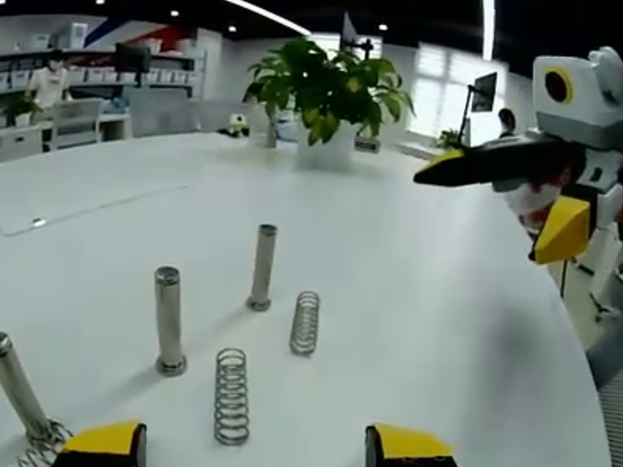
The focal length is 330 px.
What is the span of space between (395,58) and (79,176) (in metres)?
6.131

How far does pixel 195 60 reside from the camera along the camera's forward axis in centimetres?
570.7

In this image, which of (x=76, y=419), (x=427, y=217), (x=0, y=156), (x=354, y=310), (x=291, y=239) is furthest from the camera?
(x=0, y=156)

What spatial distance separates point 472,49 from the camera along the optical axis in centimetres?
463.0

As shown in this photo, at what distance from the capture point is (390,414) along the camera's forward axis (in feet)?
0.501

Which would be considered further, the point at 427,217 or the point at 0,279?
the point at 427,217

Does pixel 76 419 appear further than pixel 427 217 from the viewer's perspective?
No

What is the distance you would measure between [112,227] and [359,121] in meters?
0.635

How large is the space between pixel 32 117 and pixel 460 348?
11.751ft

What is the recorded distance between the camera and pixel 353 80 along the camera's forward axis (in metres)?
0.703

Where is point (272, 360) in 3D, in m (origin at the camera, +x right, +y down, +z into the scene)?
(-0.021, 0.071, 0.176)

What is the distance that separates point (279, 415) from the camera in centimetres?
14.1

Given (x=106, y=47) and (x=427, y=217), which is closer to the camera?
(x=427, y=217)

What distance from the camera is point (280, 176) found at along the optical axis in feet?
2.106

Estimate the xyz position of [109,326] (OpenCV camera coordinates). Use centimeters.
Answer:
(-12.3, 5.5, 17.1)

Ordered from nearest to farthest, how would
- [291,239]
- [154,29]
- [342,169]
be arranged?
[291,239] → [342,169] → [154,29]

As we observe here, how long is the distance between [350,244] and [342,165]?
51.2 centimetres

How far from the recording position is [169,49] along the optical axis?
527.3cm

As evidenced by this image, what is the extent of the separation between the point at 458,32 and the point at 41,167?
5678mm

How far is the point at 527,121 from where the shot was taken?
176.41 inches

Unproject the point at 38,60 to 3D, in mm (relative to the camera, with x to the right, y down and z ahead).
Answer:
(-3882, -2840, 3236)

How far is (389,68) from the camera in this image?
2.302ft

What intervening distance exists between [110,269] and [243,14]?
7033mm
